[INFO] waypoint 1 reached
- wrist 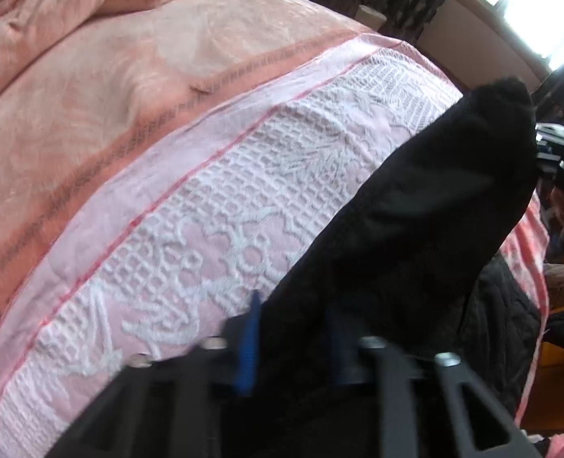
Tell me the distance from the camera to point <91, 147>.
Estimated at 196 mm.
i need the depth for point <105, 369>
Its depth is about 134 mm.
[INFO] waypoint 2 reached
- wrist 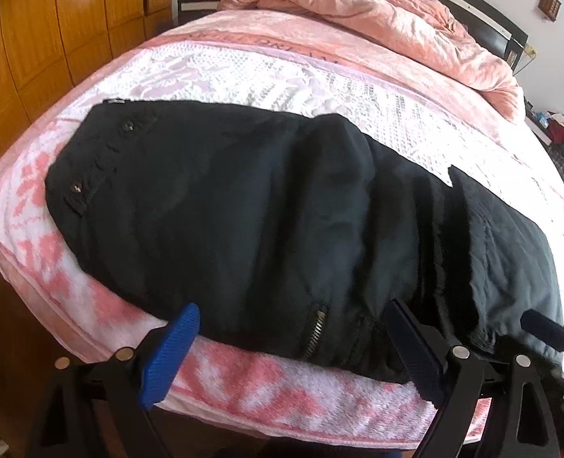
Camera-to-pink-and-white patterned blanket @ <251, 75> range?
About 372 mm.
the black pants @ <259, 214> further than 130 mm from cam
Yep.
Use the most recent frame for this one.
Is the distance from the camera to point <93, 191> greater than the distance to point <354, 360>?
Yep.
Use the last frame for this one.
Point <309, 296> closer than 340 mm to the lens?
Yep.
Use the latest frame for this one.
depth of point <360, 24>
Roughly 654 mm.
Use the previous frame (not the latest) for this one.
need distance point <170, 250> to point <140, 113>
My estimate is 166 mm.
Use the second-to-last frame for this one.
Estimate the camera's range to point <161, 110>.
Its depth is about 232 mm.
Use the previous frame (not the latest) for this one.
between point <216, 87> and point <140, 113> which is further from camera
I'd go with point <216, 87>.
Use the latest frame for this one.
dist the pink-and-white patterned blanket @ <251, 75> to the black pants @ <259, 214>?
That's roughly 314 mm.
